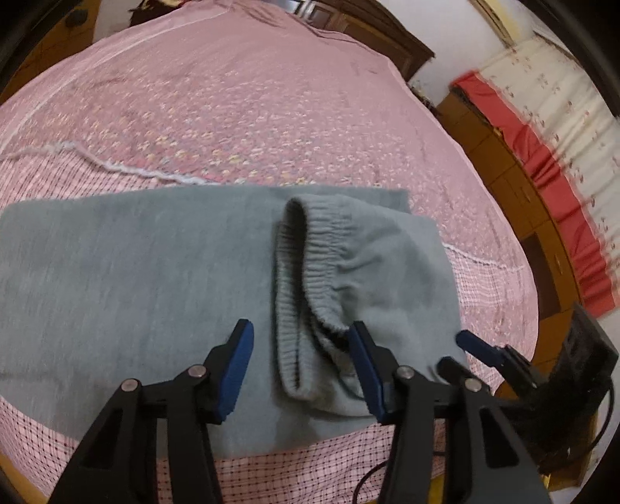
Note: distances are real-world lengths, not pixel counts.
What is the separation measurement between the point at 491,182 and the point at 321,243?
1959 millimetres

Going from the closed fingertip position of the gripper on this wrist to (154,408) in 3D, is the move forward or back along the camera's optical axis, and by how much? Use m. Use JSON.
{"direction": "back", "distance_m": 0.072}

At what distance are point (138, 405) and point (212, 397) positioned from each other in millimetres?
26

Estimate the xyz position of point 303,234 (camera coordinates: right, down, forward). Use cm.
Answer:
(0.3, -2.0, 15.7)

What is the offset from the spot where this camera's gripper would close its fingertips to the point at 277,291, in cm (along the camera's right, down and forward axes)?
(-1.4, -1.8, 1.6)

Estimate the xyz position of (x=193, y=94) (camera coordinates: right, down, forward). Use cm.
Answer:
(-13.6, -21.8, 22.3)

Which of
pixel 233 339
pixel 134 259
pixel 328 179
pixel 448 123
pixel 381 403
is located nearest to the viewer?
pixel 381 403

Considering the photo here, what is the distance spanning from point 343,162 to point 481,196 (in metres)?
0.594

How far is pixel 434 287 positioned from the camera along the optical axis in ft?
0.621

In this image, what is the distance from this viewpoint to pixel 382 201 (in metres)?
0.225

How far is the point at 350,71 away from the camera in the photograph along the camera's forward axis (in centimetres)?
63.3

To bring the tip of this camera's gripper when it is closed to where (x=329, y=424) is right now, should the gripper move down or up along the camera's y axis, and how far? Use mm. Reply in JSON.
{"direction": "down", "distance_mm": 69}

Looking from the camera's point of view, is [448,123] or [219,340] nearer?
[219,340]

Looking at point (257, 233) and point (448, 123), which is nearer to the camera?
point (257, 233)

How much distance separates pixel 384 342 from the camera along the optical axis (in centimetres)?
14.9

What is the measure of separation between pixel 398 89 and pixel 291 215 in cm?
130.1

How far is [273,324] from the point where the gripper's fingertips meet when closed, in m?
0.019

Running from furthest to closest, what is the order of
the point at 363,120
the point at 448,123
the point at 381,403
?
the point at 448,123 → the point at 363,120 → the point at 381,403

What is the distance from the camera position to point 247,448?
106 millimetres

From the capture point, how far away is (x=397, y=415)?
6.1cm

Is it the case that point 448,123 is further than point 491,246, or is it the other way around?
point 448,123

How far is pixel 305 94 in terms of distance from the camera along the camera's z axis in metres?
0.341

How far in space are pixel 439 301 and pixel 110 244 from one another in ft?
0.886

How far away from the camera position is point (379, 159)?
31.6cm

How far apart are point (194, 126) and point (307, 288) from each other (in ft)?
0.665

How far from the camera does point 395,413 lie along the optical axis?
61mm

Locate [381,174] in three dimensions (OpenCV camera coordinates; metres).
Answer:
(0.111, -0.124, 0.294)
